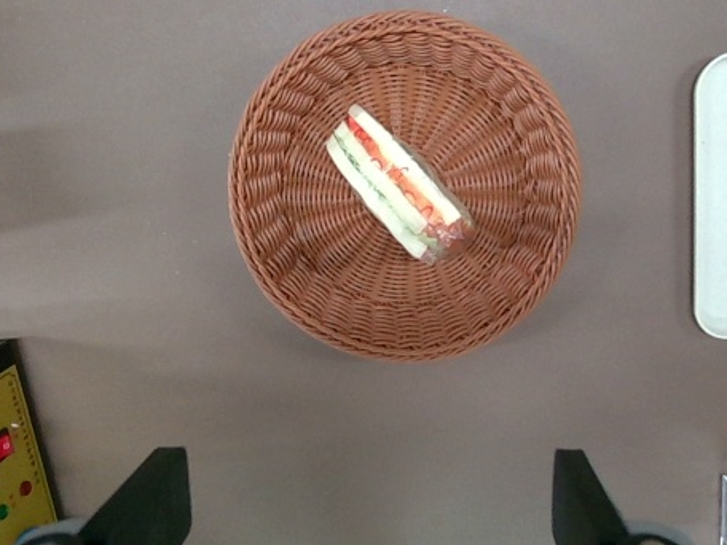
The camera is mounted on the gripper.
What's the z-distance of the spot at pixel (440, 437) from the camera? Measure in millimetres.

628

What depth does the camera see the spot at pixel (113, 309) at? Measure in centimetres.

62.2

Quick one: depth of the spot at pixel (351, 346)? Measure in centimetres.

55.1

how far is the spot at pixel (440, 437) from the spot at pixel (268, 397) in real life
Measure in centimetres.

17.8

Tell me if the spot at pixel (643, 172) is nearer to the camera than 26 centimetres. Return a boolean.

false

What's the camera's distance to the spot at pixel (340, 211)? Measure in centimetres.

56.3

